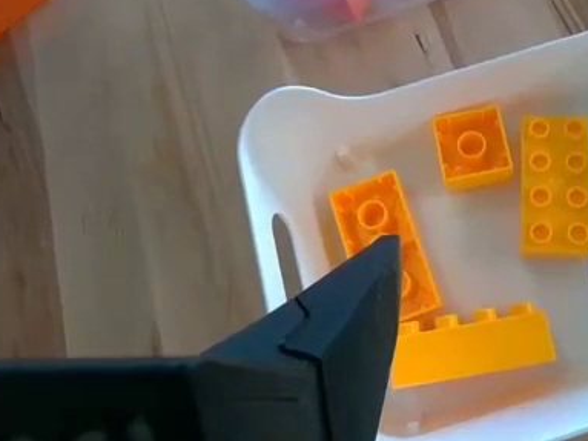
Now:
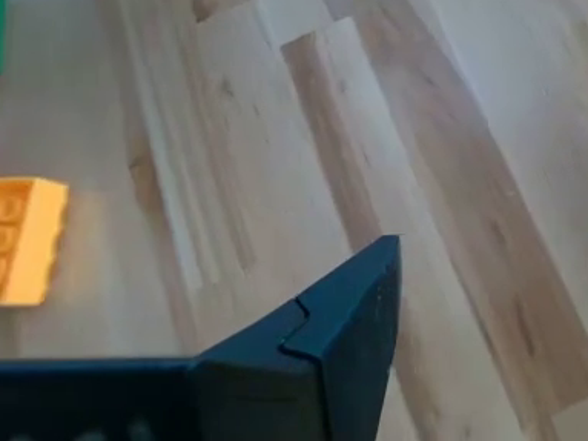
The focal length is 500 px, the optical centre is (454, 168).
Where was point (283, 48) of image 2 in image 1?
out of view
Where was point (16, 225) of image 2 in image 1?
out of view
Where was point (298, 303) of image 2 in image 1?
on the gripper
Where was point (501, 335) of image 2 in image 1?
out of view
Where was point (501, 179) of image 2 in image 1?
[41, 226]
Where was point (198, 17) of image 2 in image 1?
out of view
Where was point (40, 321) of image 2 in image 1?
out of view
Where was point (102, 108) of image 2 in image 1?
out of view
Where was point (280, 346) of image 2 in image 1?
on the gripper
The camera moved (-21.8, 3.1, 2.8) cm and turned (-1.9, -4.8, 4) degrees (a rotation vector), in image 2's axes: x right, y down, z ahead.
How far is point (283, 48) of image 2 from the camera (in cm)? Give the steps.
In image 1: out of view, so can't triangulate
Depth by eye ~ 28.9 cm
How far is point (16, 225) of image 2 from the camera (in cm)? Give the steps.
In image 1: out of view, so can't triangulate
Depth by eye ~ 25.7 cm
